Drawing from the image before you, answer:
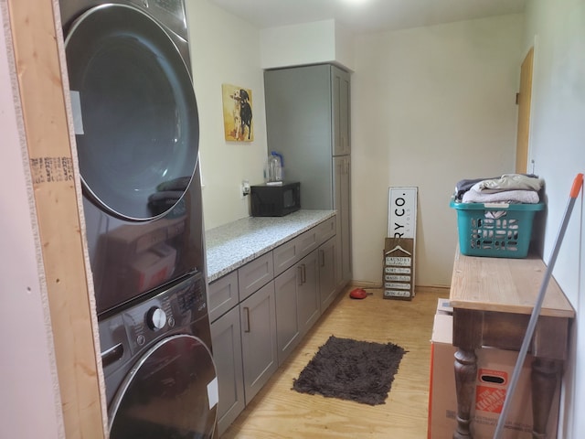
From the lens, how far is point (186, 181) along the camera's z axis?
1357mm

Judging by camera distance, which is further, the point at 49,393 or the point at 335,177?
the point at 335,177

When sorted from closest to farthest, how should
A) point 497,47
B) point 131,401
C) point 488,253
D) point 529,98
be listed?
point 131,401 → point 488,253 → point 529,98 → point 497,47

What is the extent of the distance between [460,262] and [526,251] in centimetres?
31

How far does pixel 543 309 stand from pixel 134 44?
1490mm

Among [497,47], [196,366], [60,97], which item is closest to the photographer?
[60,97]

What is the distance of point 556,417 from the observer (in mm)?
1529

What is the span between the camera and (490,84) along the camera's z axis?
3.53 m

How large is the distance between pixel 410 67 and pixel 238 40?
1576mm

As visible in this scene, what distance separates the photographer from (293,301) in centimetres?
279

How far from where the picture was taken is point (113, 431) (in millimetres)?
1066

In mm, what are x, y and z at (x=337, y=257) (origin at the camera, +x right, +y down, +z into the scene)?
(406, 341, 3746)

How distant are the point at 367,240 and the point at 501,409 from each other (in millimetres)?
2568

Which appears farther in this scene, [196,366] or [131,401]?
[196,366]

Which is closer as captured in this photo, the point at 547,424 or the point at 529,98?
the point at 547,424

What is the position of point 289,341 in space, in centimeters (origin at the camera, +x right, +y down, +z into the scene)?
(-2, 80, 272)

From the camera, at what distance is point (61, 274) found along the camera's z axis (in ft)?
2.48

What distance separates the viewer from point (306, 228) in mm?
2951

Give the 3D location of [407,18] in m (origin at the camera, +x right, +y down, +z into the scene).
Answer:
(0.94, -1.64, 3.41)

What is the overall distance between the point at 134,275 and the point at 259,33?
9.64ft

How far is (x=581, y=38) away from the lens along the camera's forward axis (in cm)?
135

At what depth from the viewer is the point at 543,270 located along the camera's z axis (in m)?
1.73

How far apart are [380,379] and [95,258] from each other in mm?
2035
